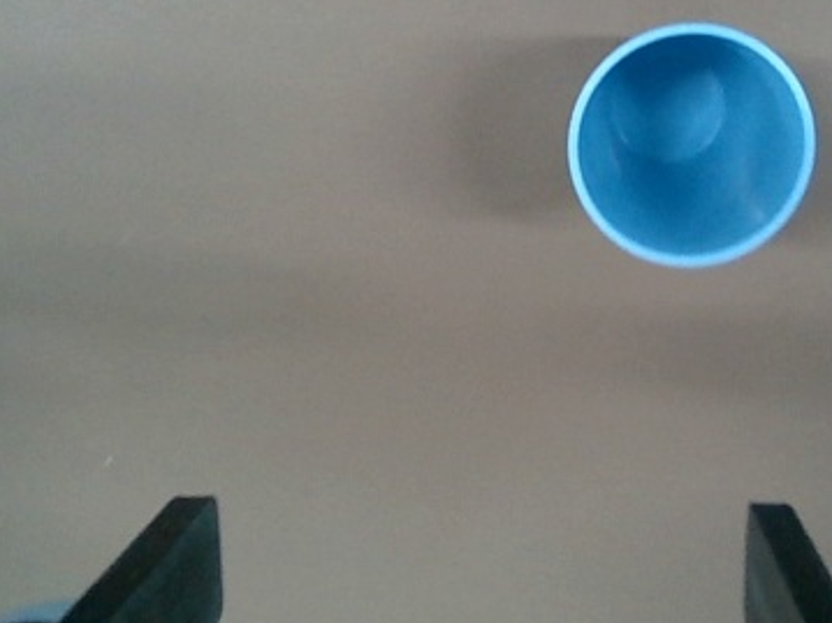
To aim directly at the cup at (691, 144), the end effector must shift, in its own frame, up.
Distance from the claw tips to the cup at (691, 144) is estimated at 25.5 centimetres.
